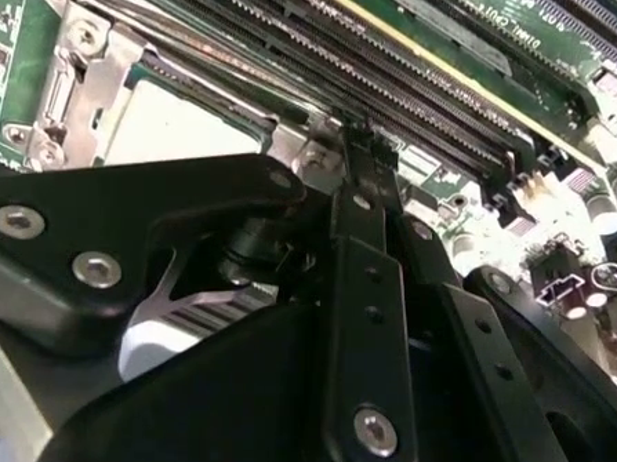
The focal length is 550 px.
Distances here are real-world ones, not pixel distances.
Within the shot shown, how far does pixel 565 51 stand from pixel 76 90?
0.128m

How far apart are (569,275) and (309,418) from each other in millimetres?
124

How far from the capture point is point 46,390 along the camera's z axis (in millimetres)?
67

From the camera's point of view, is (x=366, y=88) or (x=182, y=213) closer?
(x=182, y=213)

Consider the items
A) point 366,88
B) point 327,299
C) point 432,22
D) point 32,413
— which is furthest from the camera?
point 366,88

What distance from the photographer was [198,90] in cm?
14.8

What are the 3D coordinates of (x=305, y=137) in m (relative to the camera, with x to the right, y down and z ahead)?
(-0.001, -0.026, 0.151)

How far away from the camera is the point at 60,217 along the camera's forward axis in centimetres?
7.7

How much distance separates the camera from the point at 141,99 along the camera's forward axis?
147 millimetres

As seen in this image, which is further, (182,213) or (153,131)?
(153,131)

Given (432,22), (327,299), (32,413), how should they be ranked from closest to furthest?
(32,413) < (327,299) < (432,22)

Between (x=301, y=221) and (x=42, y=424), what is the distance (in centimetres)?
6.1

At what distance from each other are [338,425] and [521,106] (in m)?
0.076

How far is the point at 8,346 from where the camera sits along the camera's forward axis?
0.070m

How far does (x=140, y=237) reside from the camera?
0.080 meters

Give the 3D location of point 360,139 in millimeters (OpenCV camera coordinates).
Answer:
(14, -25, 148)

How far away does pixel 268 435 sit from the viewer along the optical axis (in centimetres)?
6.7

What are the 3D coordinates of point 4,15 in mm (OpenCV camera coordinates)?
(-82, -58, 144)

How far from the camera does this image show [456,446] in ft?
0.253

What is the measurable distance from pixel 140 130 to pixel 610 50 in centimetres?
12.2

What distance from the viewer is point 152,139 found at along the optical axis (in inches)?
6.13

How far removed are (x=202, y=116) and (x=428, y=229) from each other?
68 millimetres

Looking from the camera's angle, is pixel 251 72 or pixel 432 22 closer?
pixel 432 22
